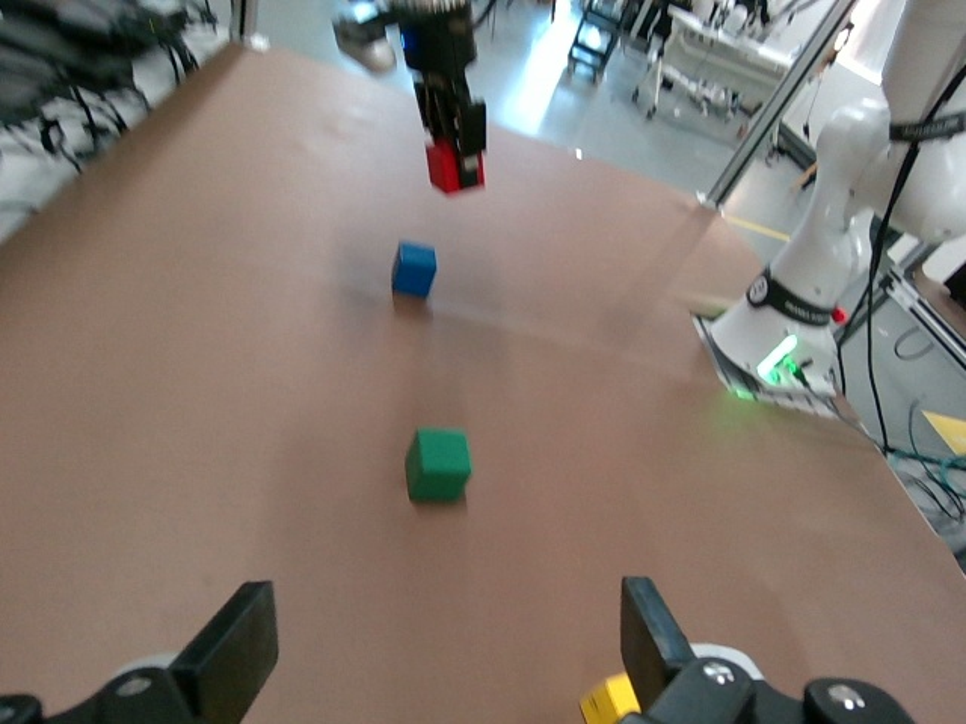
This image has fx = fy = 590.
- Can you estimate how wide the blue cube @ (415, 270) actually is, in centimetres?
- Probably around 5.8 cm.
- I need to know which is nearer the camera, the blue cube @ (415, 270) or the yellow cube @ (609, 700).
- Looks like the yellow cube.
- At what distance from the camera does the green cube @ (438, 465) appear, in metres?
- Somewhere near 0.545 m.
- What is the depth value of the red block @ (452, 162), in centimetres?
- Somewhere near 65.0 cm.
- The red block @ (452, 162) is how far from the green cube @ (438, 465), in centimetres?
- 33.7 cm or so.
